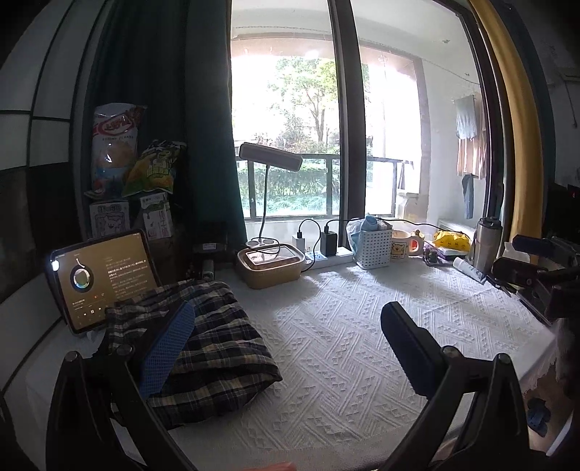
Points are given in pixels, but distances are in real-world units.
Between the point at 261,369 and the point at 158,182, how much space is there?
0.461 meters

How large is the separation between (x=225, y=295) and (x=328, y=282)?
280mm

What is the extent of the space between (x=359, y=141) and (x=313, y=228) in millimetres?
318

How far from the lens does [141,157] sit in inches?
18.52

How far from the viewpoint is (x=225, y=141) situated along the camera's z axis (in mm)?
491

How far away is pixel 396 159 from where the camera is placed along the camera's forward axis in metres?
2.094

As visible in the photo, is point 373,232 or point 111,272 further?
point 373,232

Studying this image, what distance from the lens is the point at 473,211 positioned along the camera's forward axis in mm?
1525

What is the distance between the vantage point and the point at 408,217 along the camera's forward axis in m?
2.140

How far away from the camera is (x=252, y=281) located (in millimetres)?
517

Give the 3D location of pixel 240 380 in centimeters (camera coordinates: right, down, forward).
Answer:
(-5.9, 17.7, 23.5)

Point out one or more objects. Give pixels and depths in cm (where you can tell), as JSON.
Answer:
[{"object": "lit tablet", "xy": [98, 279], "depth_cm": 32.8}, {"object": "mug", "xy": [402, 245], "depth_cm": 61.5}, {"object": "white textured tablecloth", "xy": [344, 348], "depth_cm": 33.4}, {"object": "white basket", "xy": [373, 243], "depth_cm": 59.0}, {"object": "tan box", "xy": [270, 266], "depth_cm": 53.0}, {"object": "steel flask", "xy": [488, 243]}]

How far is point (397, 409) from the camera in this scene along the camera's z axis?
0.201 metres

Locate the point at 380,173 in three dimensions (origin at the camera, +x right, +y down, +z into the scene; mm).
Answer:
(991, -704, 2163)

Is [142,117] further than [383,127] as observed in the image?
No

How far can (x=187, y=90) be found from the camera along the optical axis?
413 millimetres

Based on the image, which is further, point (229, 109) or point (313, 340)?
point (229, 109)

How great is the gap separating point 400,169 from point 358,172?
186.9 centimetres
